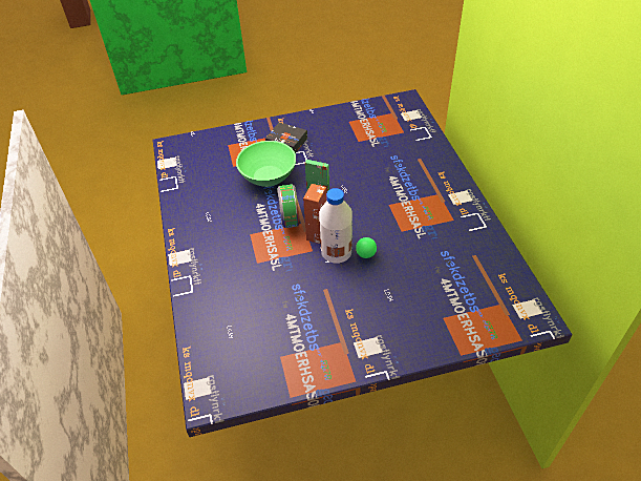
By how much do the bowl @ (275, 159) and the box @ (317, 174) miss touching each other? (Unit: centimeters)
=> 3
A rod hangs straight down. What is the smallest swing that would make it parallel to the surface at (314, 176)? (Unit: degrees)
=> 0
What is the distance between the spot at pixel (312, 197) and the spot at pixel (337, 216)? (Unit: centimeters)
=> 7
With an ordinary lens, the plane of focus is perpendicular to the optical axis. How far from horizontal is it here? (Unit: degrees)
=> 42
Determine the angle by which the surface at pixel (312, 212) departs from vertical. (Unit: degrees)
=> 0
